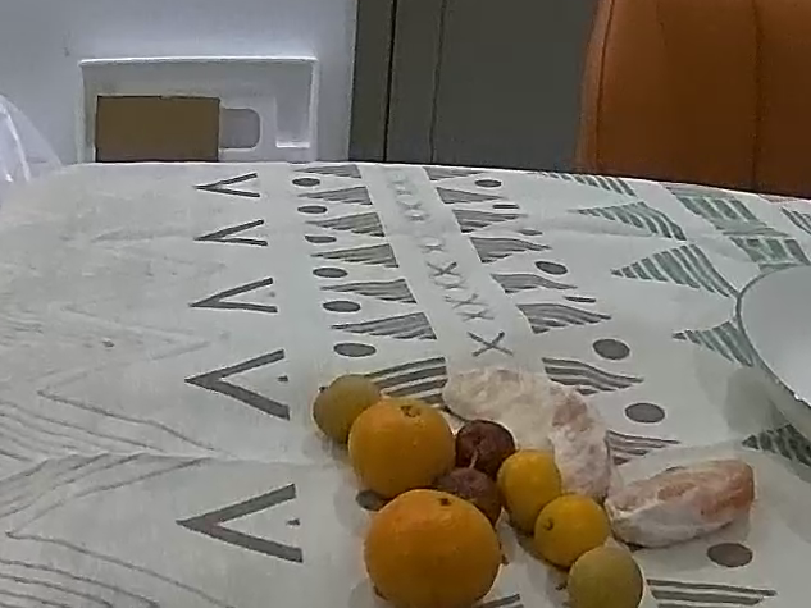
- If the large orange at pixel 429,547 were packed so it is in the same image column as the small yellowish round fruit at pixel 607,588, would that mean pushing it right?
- Yes
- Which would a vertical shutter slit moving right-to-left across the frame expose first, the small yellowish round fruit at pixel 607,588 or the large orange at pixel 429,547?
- The small yellowish round fruit
